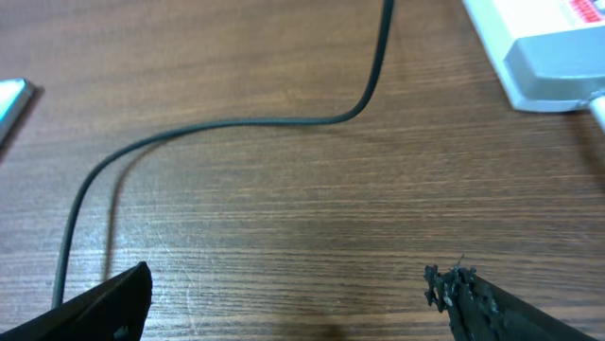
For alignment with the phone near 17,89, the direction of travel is left.
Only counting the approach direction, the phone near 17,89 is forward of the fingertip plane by 16 cm.
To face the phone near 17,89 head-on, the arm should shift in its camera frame up.
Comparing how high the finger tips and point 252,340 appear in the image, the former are higher.
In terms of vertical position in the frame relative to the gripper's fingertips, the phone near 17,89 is further up.
